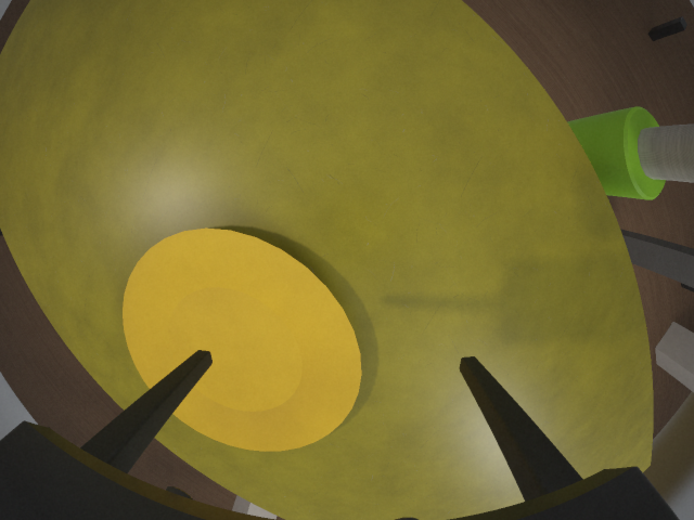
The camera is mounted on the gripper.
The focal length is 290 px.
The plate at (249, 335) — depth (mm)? The camera is 209 mm from the plate at (249, 335).
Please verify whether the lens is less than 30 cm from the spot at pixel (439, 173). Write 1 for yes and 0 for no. 1
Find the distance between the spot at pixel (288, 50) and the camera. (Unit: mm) Maybe 162 mm.
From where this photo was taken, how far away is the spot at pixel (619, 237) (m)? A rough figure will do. I'd estimate 0.19 m.
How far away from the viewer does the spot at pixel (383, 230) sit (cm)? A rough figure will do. The depth is 19 cm.
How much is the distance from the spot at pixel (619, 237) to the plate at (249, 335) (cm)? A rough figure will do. Just about 35 cm.
